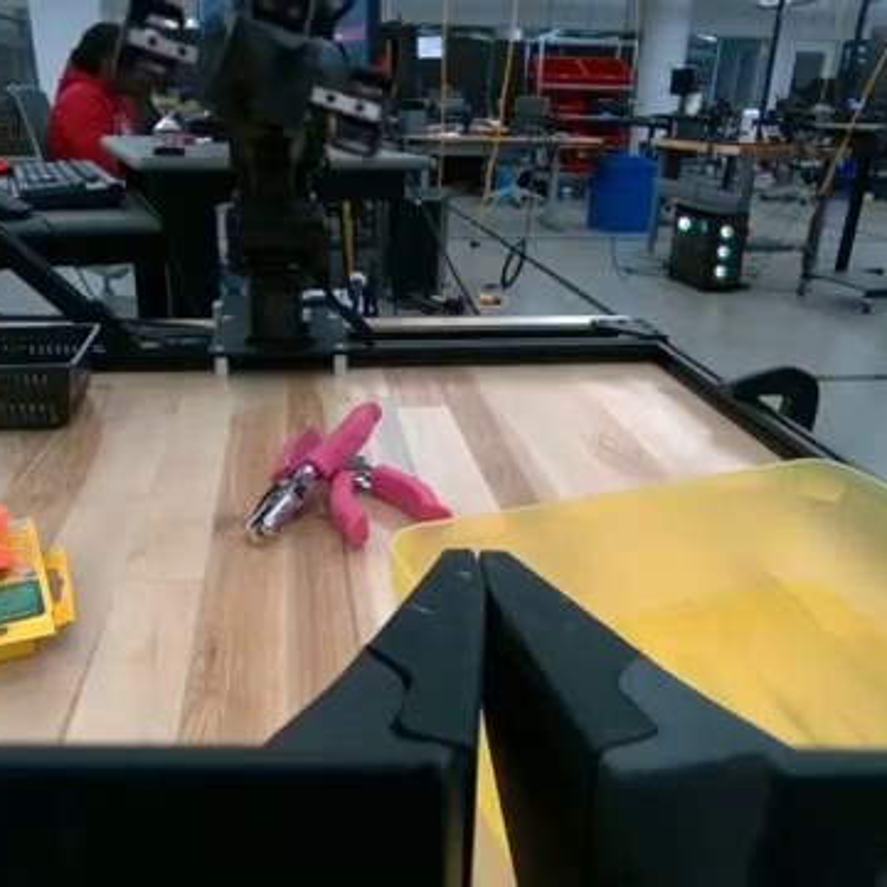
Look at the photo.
State whether the yellow tray seen at 875,629 appears left or right of the gripper.
right
you need to point at the yellow tray seen at 875,629 - up or down in your camera picture?
down
